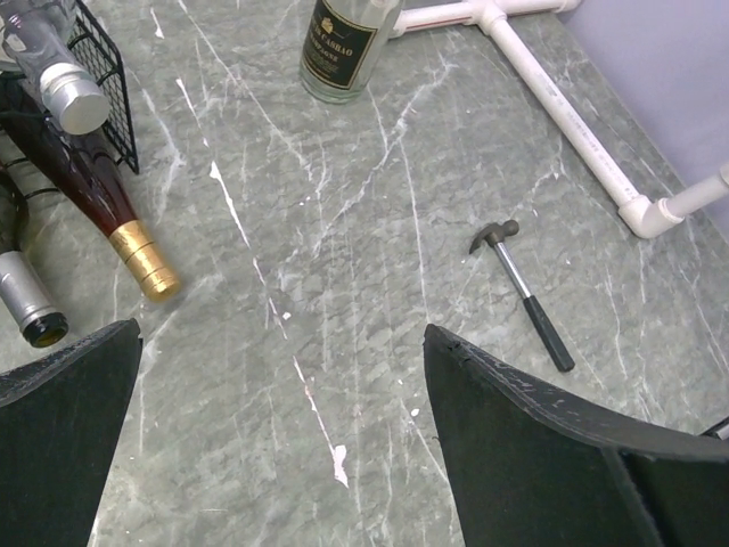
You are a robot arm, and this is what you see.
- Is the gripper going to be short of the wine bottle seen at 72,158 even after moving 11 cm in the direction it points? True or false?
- True.
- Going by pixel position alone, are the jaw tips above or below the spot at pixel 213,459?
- Above.
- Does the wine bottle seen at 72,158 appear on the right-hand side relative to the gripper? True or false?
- False.
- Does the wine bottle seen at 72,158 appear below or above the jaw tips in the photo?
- Above.
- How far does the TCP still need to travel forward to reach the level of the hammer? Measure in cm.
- 28.8 cm.
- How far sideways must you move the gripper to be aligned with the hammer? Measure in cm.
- Right 21.0 cm.
